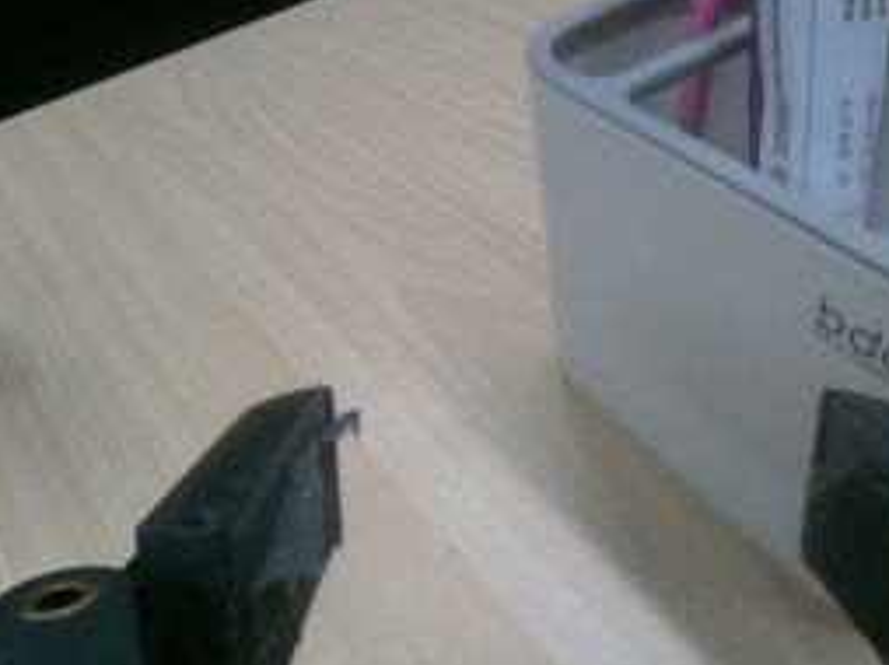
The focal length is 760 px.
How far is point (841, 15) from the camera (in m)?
0.16
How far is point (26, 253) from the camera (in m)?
0.34
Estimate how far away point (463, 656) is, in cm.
20.5
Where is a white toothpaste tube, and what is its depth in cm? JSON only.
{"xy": [827, 5], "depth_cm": 16.2}
